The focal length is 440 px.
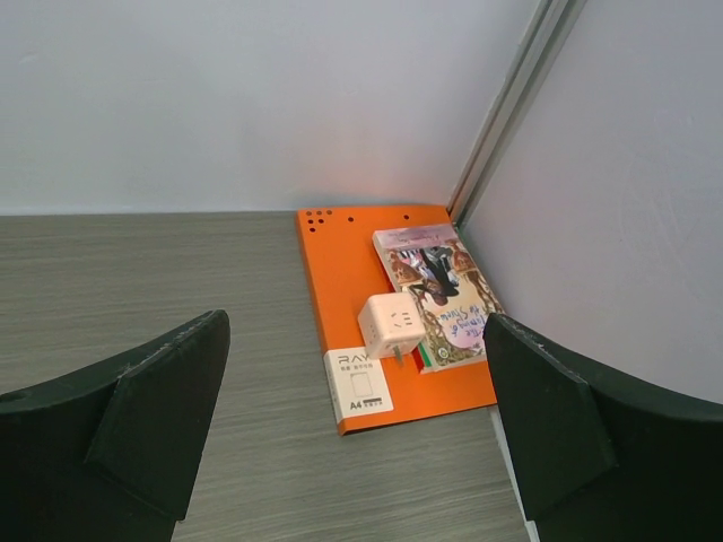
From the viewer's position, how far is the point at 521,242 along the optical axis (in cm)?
55.0

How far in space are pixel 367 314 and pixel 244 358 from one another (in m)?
0.150

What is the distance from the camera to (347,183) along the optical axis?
0.629m

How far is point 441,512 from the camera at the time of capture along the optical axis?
446mm

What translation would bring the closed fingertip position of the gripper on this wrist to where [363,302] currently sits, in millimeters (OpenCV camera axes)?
(3, 22, 409)

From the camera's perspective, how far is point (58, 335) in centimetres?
48.6

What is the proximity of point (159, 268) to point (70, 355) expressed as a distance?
13.9 cm

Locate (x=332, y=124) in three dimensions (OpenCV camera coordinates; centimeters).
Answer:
(-3.8, -18.0, 54.6)

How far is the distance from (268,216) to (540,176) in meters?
0.368

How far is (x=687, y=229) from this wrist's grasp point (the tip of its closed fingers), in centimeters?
32.2

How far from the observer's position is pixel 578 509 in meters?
0.084

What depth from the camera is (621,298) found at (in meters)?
0.401

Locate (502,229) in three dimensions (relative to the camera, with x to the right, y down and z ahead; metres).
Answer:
(0.186, -0.054, 0.591)

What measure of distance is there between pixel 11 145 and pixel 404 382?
52.6 centimetres

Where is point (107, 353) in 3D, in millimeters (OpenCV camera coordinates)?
(-281, 92, 483)

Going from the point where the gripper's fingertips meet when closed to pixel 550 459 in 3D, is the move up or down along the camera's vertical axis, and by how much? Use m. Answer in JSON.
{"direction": "down", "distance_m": 0.024}

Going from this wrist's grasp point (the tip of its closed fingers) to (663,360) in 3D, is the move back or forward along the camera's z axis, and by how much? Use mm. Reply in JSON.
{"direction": "forward", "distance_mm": 212}

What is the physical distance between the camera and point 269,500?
426 millimetres

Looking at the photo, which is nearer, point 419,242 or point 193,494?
point 193,494

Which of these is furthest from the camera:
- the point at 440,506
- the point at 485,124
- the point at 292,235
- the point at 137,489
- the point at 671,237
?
the point at 292,235

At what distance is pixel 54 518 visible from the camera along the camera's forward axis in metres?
0.071

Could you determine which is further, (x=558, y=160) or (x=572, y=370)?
(x=558, y=160)

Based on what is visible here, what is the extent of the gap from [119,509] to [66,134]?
0.547 m

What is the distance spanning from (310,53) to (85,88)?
0.240m

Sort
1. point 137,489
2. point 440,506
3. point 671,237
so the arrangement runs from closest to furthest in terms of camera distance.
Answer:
point 137,489, point 671,237, point 440,506

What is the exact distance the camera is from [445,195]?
68.3cm
